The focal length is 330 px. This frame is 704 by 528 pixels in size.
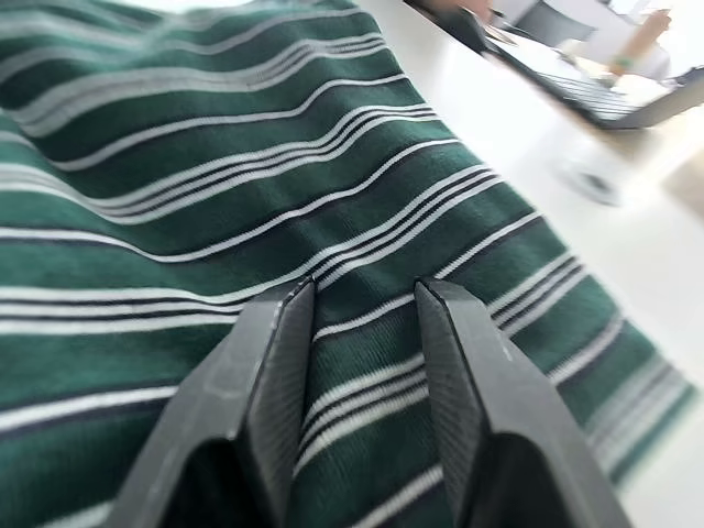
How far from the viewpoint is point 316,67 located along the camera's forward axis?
0.14 meters

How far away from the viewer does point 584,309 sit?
9.7cm

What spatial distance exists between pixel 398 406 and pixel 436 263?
0.04 meters

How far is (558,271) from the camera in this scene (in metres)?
0.10

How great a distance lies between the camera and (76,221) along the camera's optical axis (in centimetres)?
7.8

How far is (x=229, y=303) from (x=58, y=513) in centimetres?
5.1

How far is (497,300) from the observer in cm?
9.8

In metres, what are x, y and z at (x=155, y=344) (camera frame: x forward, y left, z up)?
(0.074, 0.044, -0.015)

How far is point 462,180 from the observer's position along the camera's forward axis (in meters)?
0.11

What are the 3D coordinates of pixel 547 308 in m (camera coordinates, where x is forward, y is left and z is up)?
(0.096, -0.055, -0.009)

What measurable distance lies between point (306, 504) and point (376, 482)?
0.01 meters

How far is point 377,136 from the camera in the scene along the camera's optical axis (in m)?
0.12

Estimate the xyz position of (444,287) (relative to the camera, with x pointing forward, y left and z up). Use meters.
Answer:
(0.082, -0.022, -0.002)

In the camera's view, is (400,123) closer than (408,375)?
No

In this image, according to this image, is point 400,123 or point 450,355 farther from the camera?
point 400,123

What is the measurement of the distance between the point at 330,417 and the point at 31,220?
78 mm

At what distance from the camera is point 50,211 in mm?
75

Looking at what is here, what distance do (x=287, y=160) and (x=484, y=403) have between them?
0.10 meters

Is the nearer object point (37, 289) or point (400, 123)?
point (37, 289)

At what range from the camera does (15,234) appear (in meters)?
0.07

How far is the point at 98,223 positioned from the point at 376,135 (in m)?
0.09
